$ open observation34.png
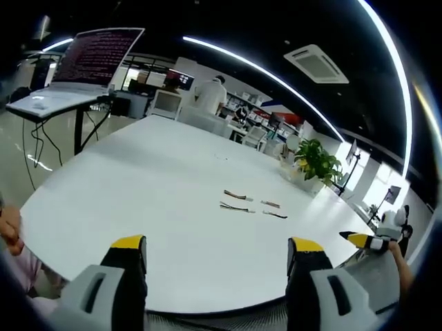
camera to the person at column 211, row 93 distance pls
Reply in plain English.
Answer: Estimated at 230.8 cm.
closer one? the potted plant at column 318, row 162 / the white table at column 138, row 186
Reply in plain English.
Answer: The white table.
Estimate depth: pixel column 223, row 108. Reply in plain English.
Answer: The depth is 512.7 cm.
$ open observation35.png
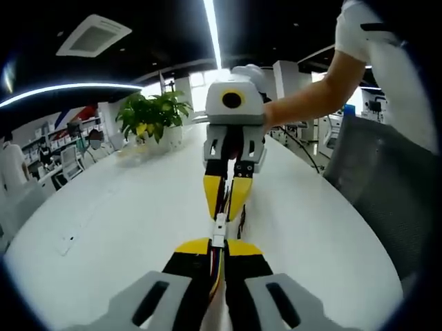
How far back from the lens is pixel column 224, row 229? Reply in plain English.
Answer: Estimated at 13.1 cm.
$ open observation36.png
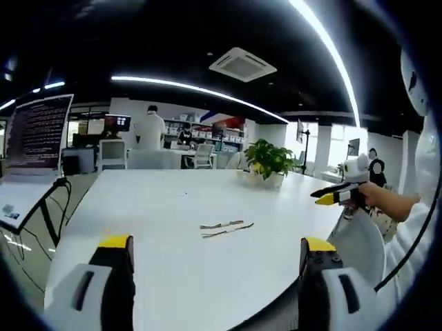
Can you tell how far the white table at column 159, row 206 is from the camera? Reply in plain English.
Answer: Depth: 51.8 cm.
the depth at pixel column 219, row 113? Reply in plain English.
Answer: Around 621.4 cm.
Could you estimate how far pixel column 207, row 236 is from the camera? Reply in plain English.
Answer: 38.2 cm or so.
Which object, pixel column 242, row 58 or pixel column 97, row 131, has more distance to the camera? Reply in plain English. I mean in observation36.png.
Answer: My answer is pixel column 97, row 131.
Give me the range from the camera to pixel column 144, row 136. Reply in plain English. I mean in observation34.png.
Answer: It's roughly 53.3 cm from the lens.
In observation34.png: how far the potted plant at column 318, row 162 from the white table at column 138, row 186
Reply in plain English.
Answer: roughly 89.5 cm
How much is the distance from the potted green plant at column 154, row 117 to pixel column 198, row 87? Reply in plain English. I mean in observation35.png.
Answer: They're about 554.7 cm apart.
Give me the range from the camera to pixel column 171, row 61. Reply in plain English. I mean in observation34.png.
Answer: About 414.3 cm from the camera.
